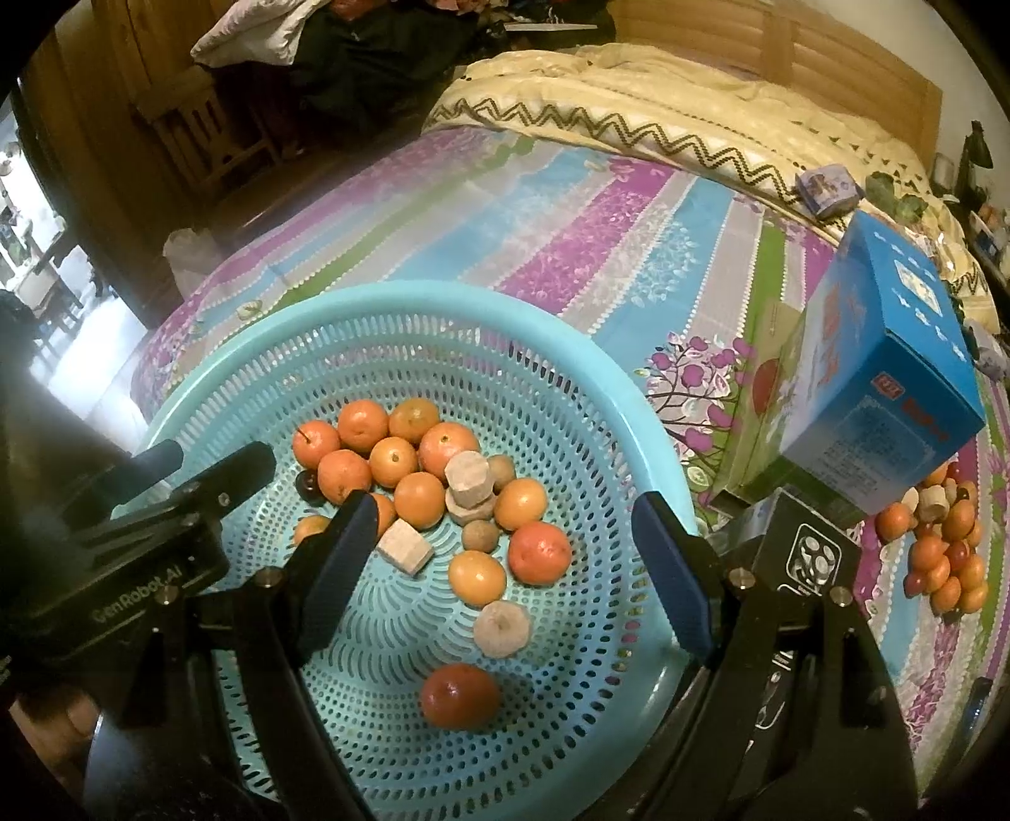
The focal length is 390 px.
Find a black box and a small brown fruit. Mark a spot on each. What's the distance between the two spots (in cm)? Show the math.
Black box: at (802, 555), depth ≈ 13.6 cm
Small brown fruit: at (480, 538), depth ≈ 24.2 cm
Offset across the image ≈ 16.1 cm
Depth offset = 24.2 − 13.6 = 10.6 cm
Straight-line distance = √(offset across the image² + depth offset²) = √(16.1² + 10.6²) = 19.3 cm
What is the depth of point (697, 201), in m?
0.48
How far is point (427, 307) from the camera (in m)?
0.26
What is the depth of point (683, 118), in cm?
54.5
